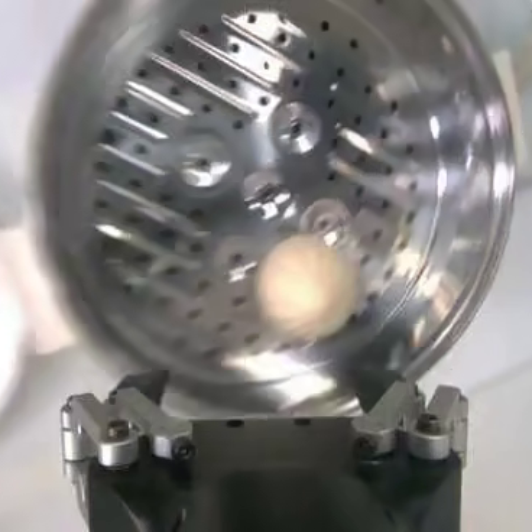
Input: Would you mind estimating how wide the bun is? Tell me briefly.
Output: Probably around 7.6 cm.
